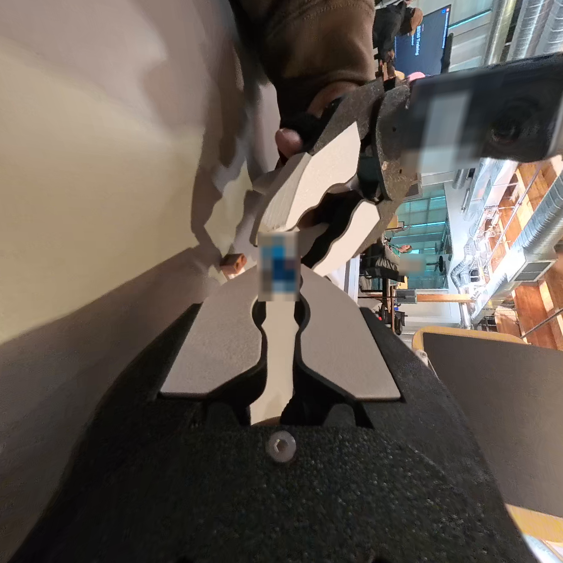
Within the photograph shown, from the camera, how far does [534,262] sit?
3352 millimetres

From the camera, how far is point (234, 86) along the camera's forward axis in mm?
194

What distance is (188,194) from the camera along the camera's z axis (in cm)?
14.8

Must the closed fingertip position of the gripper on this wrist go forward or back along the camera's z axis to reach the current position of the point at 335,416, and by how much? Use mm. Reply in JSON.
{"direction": "back", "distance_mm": 86}

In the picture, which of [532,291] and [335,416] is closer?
[335,416]

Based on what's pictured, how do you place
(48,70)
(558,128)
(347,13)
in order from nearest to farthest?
1. (48,70)
2. (558,128)
3. (347,13)

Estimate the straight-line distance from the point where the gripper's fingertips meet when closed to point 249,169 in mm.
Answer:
116

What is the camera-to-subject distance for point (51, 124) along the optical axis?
3.54 inches

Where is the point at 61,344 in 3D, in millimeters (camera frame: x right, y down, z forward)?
(-84, 24, 91)

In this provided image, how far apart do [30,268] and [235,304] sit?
73 mm

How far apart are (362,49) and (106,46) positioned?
7.13 inches

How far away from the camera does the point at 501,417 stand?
45.9 cm

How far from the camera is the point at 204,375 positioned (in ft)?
0.22

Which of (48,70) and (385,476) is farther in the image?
(48,70)

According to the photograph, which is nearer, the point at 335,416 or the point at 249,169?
the point at 335,416

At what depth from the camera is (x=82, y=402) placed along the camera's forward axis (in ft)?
0.32

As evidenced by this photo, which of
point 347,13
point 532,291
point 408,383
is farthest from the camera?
point 532,291

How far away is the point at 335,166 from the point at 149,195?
104mm

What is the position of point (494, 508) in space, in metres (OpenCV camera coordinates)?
(0.041, 0.044, 0.046)

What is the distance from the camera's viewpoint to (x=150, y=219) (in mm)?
125

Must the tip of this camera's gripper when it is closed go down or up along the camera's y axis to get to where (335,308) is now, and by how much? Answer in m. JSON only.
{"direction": "down", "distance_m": 0.019}

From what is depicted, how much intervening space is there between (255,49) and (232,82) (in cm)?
7.3

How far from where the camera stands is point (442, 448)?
0.05 m

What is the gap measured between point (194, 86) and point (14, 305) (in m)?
0.16

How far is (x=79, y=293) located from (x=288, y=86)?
22.8 cm

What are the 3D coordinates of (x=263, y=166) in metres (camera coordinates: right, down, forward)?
(-0.018, -0.113, 0.233)

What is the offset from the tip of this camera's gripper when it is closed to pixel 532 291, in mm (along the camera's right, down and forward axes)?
(4637, 189, 4211)
